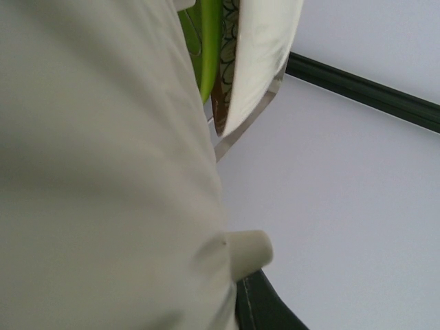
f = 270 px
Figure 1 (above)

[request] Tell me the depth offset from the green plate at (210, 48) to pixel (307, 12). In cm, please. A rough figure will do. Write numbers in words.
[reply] thirty-two centimetres
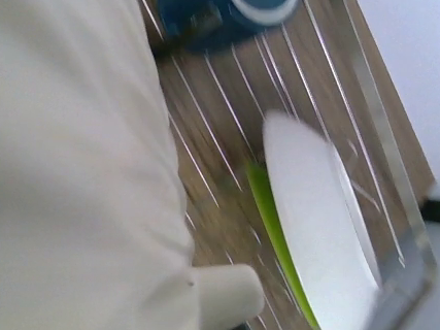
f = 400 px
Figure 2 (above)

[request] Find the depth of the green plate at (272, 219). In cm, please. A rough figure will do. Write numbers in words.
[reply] twenty-nine centimetres
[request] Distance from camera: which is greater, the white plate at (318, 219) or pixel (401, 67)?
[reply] pixel (401, 67)
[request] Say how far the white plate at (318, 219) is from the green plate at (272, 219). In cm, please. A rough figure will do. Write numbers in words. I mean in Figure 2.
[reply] three centimetres
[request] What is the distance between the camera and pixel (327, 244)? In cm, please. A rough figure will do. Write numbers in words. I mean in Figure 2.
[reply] twenty-eight centimetres
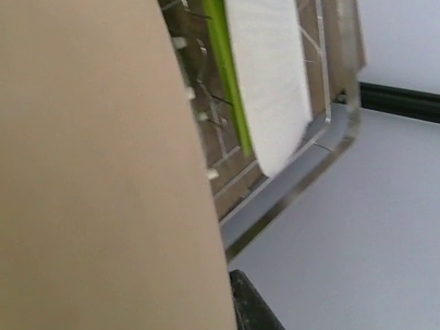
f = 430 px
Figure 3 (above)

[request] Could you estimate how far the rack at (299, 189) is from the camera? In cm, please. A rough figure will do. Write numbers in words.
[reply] forty-two centimetres
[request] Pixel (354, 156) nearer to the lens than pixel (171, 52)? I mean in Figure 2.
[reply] no
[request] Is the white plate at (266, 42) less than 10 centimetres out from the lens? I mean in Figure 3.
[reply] no
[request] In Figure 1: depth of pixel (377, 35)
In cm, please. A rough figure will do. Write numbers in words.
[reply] forty-one centimetres
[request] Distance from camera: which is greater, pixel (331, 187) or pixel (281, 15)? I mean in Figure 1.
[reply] pixel (331, 187)
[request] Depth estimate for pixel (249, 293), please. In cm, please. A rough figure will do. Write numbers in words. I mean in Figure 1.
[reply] six centimetres
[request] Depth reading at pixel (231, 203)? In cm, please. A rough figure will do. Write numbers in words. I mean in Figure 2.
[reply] forty-two centimetres
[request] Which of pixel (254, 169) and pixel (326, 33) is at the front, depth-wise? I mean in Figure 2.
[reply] pixel (254, 169)
